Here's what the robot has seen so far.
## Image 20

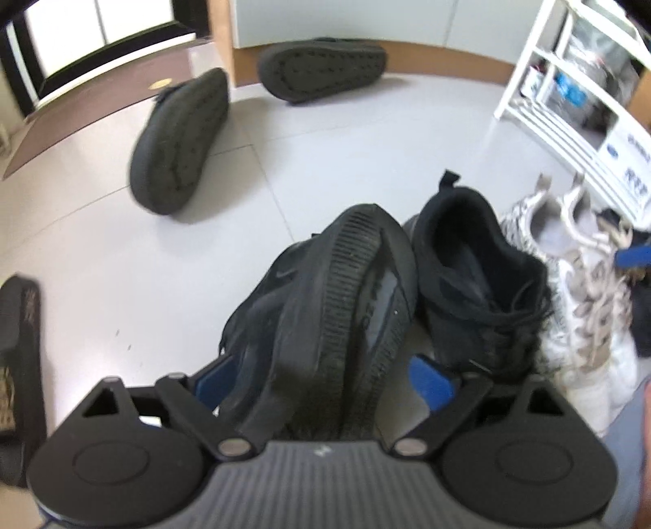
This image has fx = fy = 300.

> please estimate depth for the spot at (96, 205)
34.0 cm
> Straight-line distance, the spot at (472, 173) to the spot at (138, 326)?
50.5 cm
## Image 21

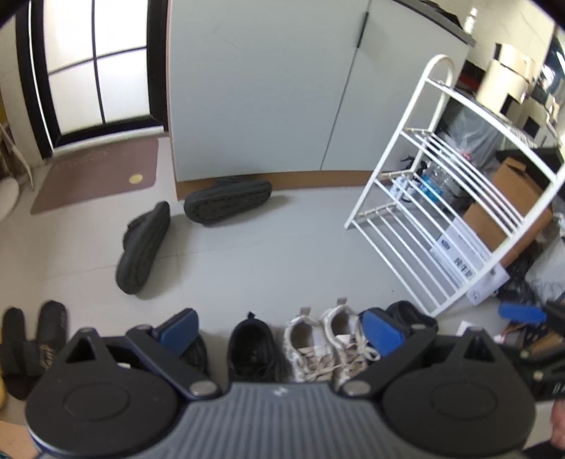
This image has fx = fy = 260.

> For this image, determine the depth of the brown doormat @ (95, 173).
85.0 cm
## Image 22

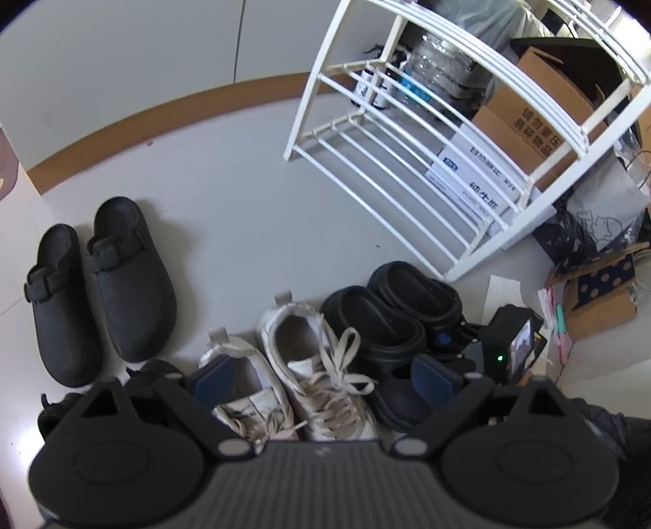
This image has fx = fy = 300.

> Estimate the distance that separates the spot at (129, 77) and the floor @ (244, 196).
34.2 cm
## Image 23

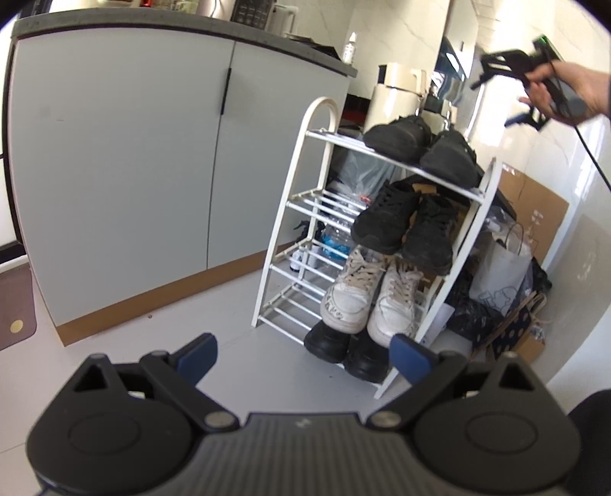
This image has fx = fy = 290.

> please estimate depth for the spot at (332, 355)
66.9 cm
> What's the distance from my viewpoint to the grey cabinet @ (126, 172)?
48.7 cm
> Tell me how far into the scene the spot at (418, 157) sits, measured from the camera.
46.4 cm
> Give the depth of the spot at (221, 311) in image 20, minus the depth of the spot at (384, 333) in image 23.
-25.1 cm
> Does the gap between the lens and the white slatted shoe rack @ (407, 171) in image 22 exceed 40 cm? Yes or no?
Yes
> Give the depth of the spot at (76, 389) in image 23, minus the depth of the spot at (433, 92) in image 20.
-48.6 cm
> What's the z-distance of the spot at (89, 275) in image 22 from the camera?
39.9 cm
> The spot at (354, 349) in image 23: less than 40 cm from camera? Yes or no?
No
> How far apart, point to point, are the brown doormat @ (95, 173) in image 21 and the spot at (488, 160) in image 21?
164.9 cm
